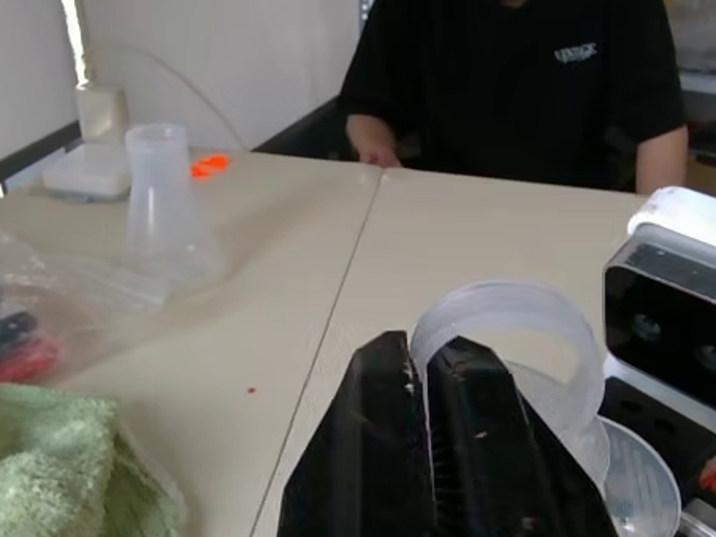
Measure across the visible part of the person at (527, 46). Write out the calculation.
Real span ~ 50.3 cm
Edge pixels: (364, 30), (676, 62)
Span in the image = sqrt((676 - 364)**2 + (62 - 30)**2) = 314 px
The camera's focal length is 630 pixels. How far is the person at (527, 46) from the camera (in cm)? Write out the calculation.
Depth = focal length * real span / span in the image = 630 * 50.3 / 314 = 100.9 cm
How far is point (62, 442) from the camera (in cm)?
33.4
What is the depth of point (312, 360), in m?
0.47
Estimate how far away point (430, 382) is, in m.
0.09
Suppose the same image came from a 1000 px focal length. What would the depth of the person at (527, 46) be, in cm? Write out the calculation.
Depth = focal length * real span / span in the image = 1000 * 50.3 / 314 = 160.2 cm
